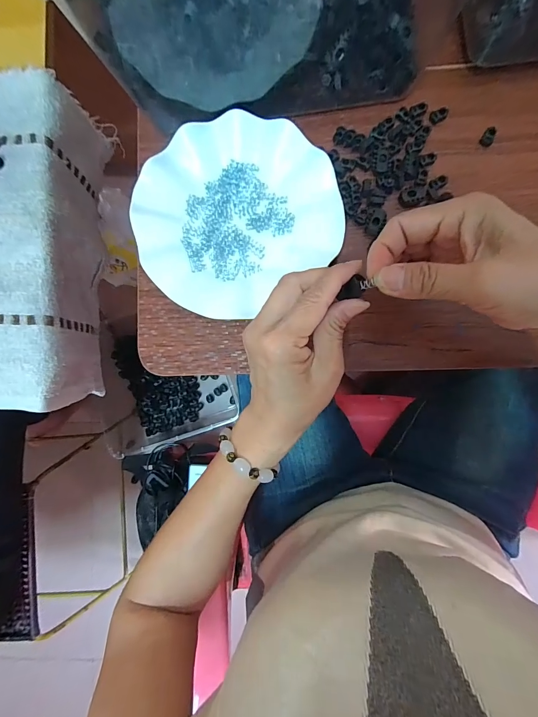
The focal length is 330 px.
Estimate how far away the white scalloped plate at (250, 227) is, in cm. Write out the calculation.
Opposite edges: (129, 214), (345, 214)
Real size ≈ 20.1 cm
Apparent size = 345 − 129 = 216 px
Distance = focal length × real size / apparent size = 330 × 20.1 / 216 = 30.7 cm
